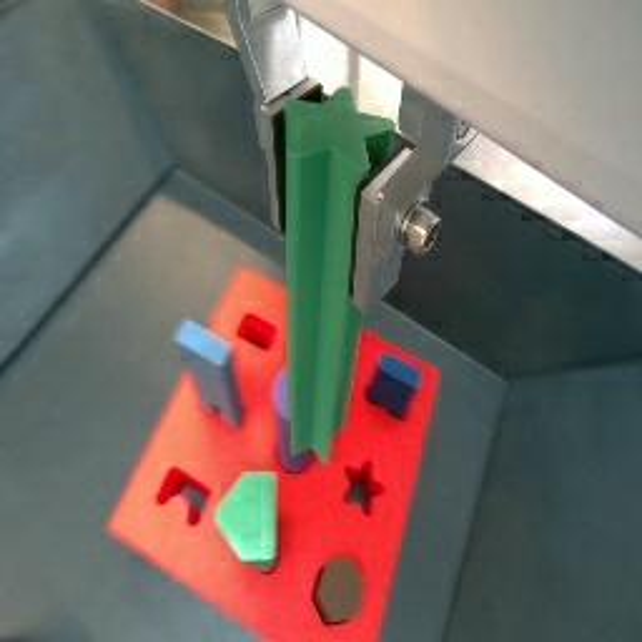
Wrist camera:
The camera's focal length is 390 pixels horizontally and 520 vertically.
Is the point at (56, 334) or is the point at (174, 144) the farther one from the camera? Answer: the point at (174, 144)
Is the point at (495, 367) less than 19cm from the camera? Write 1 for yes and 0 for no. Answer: 0
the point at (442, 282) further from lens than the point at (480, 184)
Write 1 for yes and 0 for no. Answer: 1
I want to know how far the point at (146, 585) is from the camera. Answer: approximately 35.4cm
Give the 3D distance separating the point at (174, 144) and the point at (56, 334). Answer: approximately 24.0cm
